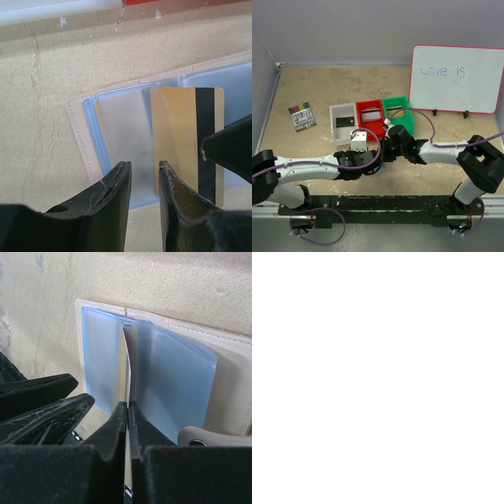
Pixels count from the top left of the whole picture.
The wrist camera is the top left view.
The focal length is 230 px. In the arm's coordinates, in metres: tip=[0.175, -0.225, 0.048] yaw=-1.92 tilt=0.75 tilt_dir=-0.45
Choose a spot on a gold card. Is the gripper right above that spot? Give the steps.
Gold card: at (177, 121)
Where the gripper would land: (142, 154)
Error right in the image ~ 0.027 m
Error up in the image ~ 0.028 m
Image right, in the arm's axes = (cos(yaw), sin(yaw)) = (cos(-1.92), sin(-1.92)) = (-0.342, -0.940)
Image up, in the arm's axes = (-sin(yaw), cos(yaw)) = (0.940, -0.342)
Move = error right * image right + error up * image up = 0.027 * (-0.342, -0.940) + 0.028 * (0.940, -0.342) = (0.017, -0.035) m
Goal = tip + move = (0.175, -0.225) + (0.017, -0.035) = (0.192, -0.260) m
Length of the move = sqrt(0.017**2 + (-0.035)**2) = 0.039 m
Lined up (within 0.02 m)? 0.039 >= 0.02, so no
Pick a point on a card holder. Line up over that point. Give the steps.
Card holder: at (83, 126)
Where the gripper would land: (142, 154)
Error right in the image ~ -0.046 m
Error up in the image ~ 0.023 m
Image right, in the arm's axes = (cos(yaw), sin(yaw)) = (cos(-1.92), sin(-1.92)) = (-0.342, -0.940)
Image up, in the arm's axes = (-sin(yaw), cos(yaw)) = (0.940, -0.342)
Move = error right * image right + error up * image up = -0.046 * (-0.342, -0.940) + 0.023 * (0.940, -0.342) = (0.037, 0.035) m
Goal = tip + move = (0.175, -0.225) + (0.037, 0.035) = (0.212, -0.190) m
Length of the move = sqrt(0.037**2 + 0.035**2) = 0.051 m
Already lined up (within 0.02 m)? 0.051 >= 0.02, so no
